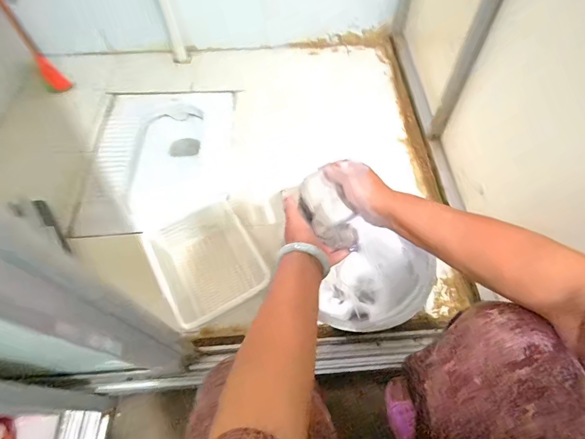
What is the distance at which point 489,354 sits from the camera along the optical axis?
310 millimetres

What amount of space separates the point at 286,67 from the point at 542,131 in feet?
3.131

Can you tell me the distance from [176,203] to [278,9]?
904 millimetres

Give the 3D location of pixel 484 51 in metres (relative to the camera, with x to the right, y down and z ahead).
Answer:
(0.468, -0.407, 0.771)

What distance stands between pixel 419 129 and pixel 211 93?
75.1cm

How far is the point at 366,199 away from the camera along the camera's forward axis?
0.440m

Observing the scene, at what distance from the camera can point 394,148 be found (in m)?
1.106

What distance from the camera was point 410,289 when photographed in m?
0.760

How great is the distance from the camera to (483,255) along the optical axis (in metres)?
0.345

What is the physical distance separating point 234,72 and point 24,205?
81.1 centimetres

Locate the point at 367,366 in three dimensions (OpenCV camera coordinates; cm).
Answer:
(16.1, 30.8, 69.4)

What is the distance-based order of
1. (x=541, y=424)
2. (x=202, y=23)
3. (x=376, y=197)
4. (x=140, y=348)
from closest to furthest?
(x=541, y=424) → (x=376, y=197) → (x=140, y=348) → (x=202, y=23)

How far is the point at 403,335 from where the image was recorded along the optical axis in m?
0.714

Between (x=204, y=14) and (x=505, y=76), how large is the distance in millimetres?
1167

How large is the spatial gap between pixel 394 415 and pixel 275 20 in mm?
1451

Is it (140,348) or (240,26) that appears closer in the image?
(140,348)

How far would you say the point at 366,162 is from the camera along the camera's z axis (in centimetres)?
113.3

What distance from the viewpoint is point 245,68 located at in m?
1.330

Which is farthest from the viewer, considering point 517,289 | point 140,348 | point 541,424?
point 140,348

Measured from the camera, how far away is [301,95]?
1.271 meters

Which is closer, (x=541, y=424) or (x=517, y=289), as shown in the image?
(x=541, y=424)

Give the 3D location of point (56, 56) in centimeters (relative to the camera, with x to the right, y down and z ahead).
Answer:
(-78.0, -54.6, 120.2)

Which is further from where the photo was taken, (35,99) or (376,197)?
(35,99)
